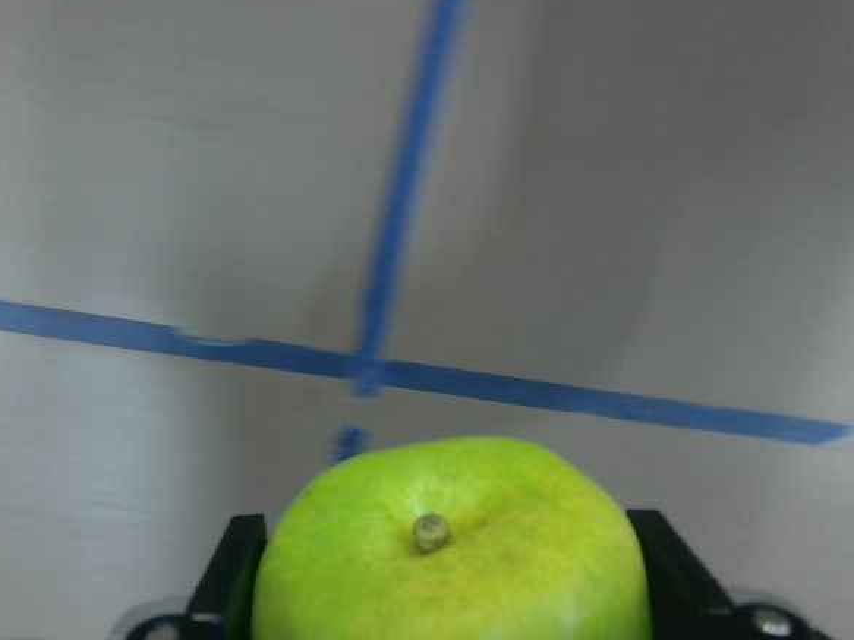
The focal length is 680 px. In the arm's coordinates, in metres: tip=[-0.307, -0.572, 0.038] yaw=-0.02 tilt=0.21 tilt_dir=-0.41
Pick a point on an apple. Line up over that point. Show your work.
Apple: at (451, 558)
Spot straight below the gripper: (397, 446)
Gap right in the picture ≈ -0.007 m (measured in the arm's xy plane; from this camera angle, the point appears right of the landing spot)
Gap up in the picture ≈ 0.016 m (measured in the arm's xy plane; from this camera angle, the point appears below the landing spot)
Picture right, in the arm's axes = (cos(yaw), sin(yaw)) = (cos(-0.02), sin(-0.02)) = (1.000, -0.020)
Picture up, in the arm's axes = (-sin(yaw), cos(yaw)) = (0.020, 1.000)
Move = gap right × picture right + gap up × picture up = -0.007 × (1.000, -0.020) + 0.016 × (0.020, 1.000) = (-0.007, 0.016) m
New position = tip + move = (-0.307, -0.572) + (-0.007, 0.016) = (-0.314, -0.556) m
Length of the move = √((-0.007)² + 0.016²) = 0.017 m
Lined up before moving (within 0.02 m)? 0.017 < 0.02, so yes
